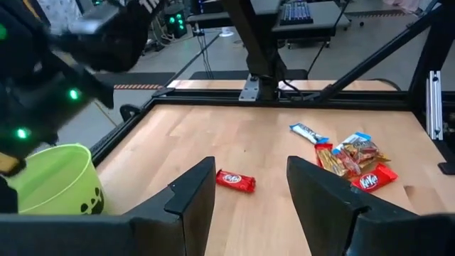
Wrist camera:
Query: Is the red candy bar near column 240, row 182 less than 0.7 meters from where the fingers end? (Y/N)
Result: Y
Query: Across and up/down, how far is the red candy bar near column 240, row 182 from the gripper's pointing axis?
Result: right 0.010 meters, down 0.185 meters
